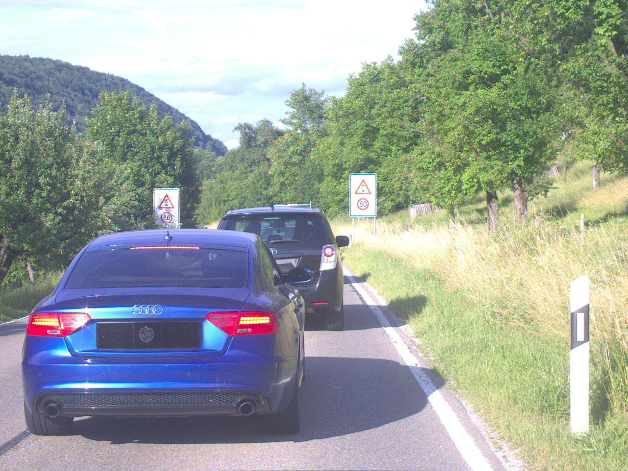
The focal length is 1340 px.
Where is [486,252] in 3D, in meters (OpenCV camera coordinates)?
(3.19, 0.32, 24.84)

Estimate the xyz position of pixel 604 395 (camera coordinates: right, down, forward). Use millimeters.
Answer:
(2048, 1116, 9470)

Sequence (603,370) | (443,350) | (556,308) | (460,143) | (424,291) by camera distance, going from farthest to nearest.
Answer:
1. (460,143)
2. (424,291)
3. (556,308)
4. (443,350)
5. (603,370)

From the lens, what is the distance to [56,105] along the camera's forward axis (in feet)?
133

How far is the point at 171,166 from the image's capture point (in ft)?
232

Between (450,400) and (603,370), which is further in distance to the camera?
(450,400)

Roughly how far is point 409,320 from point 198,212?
52.5 m

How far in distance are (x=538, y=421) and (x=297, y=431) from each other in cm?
188

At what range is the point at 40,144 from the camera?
40.4 metres

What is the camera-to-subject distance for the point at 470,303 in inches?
749

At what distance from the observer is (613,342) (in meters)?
10.9

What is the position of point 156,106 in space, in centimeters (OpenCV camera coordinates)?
(-848, -685, 7230)

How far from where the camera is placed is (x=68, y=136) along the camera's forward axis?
41.2m

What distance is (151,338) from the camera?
821 centimetres

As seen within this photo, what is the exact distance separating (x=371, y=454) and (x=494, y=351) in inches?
185

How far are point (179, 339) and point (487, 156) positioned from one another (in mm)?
28118

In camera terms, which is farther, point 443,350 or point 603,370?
point 443,350

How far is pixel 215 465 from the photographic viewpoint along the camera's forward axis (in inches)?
320

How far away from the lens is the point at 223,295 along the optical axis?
8.23 metres

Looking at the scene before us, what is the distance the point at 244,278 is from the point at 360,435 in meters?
1.70

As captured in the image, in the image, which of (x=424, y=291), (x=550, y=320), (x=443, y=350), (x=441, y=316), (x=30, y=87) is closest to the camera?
(x=550, y=320)

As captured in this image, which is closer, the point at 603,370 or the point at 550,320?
the point at 603,370

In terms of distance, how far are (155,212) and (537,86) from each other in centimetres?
3595
